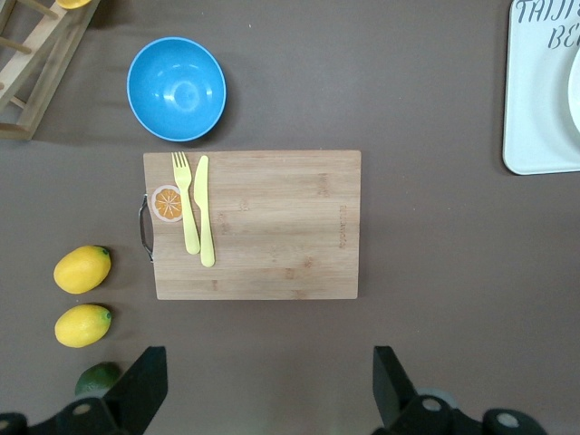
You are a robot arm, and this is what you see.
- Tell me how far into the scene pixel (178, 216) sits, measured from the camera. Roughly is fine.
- 54 centimetres
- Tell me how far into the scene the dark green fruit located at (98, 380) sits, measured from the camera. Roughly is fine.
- 56 centimetres
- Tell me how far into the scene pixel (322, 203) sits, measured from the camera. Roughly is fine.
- 54 centimetres
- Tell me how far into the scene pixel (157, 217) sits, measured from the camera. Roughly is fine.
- 54 centimetres
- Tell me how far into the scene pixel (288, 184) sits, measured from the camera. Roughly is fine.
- 53 centimetres
